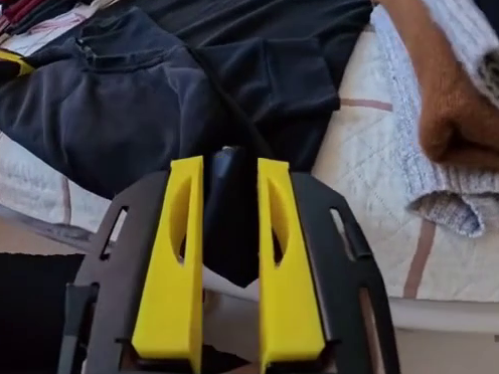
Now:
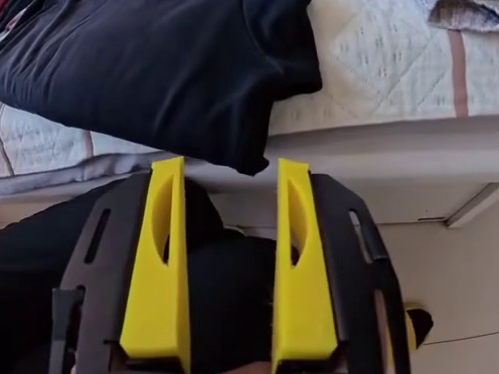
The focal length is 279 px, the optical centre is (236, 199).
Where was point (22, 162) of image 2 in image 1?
[7, 197]
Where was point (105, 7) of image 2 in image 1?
[112, 73]
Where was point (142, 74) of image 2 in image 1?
[124, 180]
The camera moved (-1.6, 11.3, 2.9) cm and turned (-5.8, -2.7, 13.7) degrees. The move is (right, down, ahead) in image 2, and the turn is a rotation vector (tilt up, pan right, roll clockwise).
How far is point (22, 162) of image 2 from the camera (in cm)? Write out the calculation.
Same point in image 1: (7, 197)
Lens distortion: too large to triangulate
Depth ≈ 39.9 cm
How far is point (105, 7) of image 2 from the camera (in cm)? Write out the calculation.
Same point in image 1: (112, 73)
Lens distortion: too large to triangulate
Depth ≈ 35.0 cm
